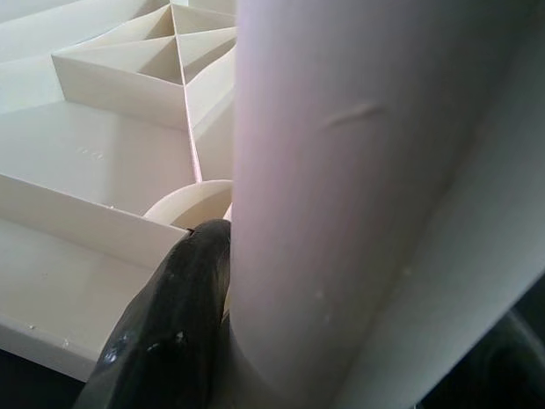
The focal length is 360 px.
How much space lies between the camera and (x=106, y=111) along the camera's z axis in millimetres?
225

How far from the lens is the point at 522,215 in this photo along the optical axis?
0.050 meters

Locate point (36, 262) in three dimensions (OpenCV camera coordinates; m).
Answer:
(-0.084, 0.021, 0.127)

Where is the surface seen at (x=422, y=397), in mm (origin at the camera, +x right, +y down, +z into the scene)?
(26, 33, 62)

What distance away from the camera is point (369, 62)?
0.045 meters

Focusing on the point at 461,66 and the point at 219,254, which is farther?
the point at 219,254

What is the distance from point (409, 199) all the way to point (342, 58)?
0.068ft

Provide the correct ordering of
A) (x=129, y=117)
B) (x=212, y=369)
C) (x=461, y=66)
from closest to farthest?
(x=461, y=66) → (x=212, y=369) → (x=129, y=117)

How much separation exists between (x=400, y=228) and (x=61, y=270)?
12.1cm

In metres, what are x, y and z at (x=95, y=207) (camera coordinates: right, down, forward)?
(-0.061, 0.001, 0.122)

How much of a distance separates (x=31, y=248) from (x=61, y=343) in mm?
46

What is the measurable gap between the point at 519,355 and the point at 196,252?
56 mm

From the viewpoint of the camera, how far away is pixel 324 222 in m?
0.053

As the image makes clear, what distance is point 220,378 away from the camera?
0.065 metres

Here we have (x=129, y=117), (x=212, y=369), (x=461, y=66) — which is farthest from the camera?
(x=129, y=117)

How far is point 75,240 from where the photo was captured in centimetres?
13.6

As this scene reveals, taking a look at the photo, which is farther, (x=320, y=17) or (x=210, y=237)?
(x=210, y=237)

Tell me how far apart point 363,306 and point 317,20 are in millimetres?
42

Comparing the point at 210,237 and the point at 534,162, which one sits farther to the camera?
the point at 210,237

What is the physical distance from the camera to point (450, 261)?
0.051 meters

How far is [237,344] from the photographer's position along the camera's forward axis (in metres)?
0.063

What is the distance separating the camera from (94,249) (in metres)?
0.135

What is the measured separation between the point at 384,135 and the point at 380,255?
1.7 cm
